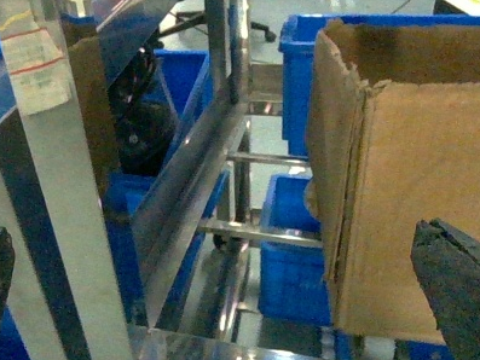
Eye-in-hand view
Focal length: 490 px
- I need to center on the box at (429,126). Shift left or right?
- right
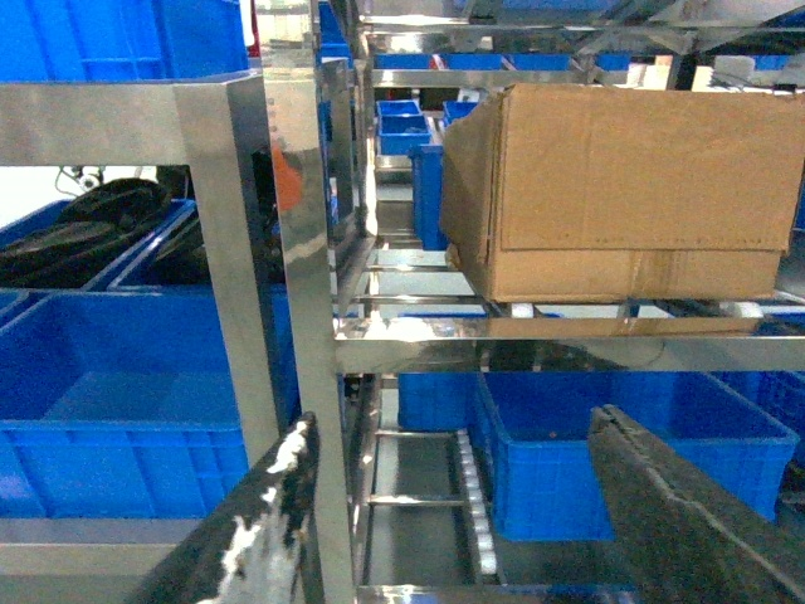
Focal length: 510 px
- I need to center on the box at (562,210). Shift left or right?
- right
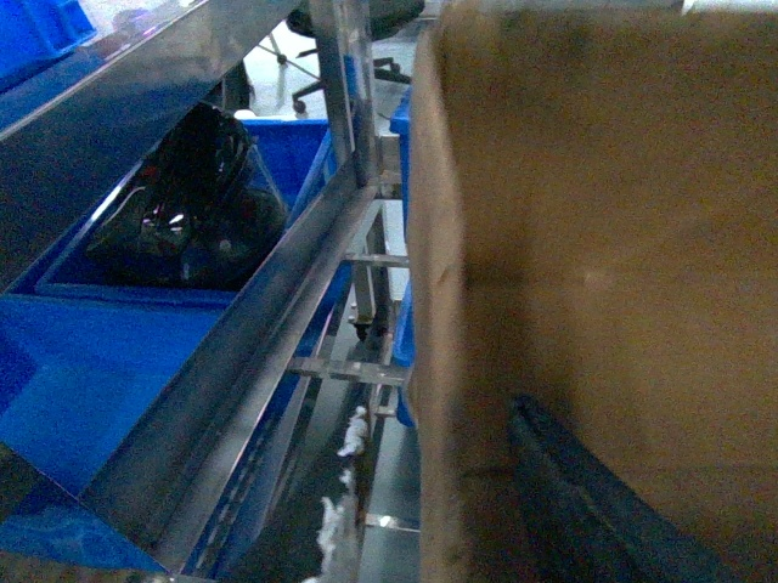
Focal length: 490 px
- I need to center on the box at (525,205). Shift left or right?
- right
